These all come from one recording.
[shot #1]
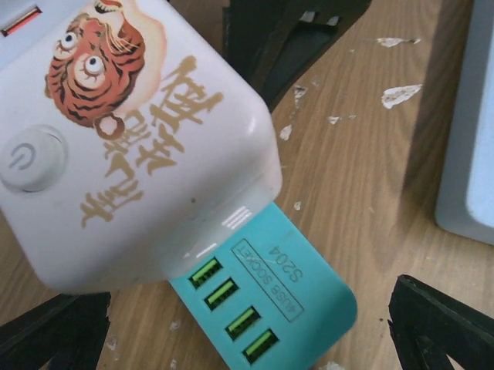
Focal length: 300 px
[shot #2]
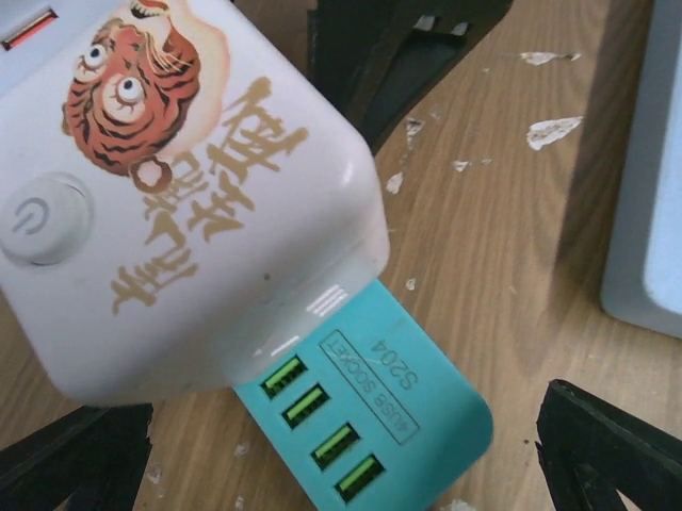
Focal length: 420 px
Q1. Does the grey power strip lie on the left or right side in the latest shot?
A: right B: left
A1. A

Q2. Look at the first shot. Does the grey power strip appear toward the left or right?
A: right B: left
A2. A

